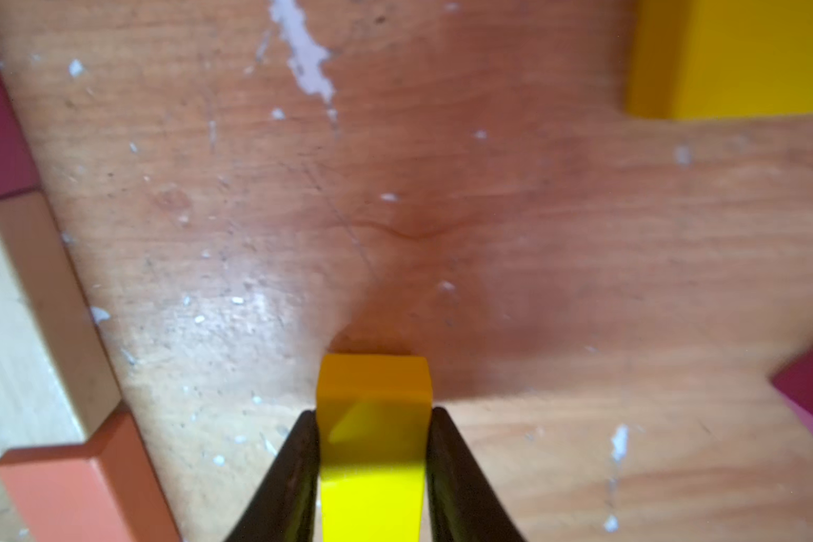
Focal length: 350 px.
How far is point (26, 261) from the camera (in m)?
0.082
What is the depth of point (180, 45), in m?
0.079
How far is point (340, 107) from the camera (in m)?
0.082
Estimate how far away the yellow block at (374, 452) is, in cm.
8.7
